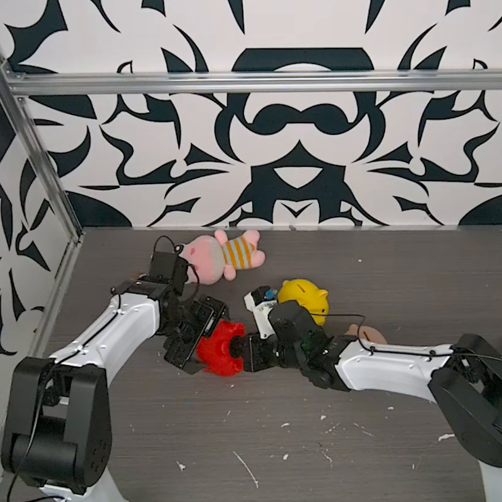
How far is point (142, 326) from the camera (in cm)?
62.4
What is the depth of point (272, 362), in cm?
81.2
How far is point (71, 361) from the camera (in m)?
0.50
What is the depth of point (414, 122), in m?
1.05
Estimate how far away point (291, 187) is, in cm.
116.8
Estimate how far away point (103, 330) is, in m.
0.56
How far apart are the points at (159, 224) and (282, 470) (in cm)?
72.5
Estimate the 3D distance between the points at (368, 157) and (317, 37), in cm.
31.7
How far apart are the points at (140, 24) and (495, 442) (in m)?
0.90
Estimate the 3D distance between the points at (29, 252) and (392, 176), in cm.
88.0
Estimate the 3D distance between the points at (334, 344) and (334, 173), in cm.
55.3
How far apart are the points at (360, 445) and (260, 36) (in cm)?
80.2
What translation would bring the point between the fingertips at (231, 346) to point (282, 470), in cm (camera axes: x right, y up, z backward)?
9.9, -21.7, 6.0
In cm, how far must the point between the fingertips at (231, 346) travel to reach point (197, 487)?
25.9
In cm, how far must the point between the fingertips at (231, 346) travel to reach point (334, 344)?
26.0
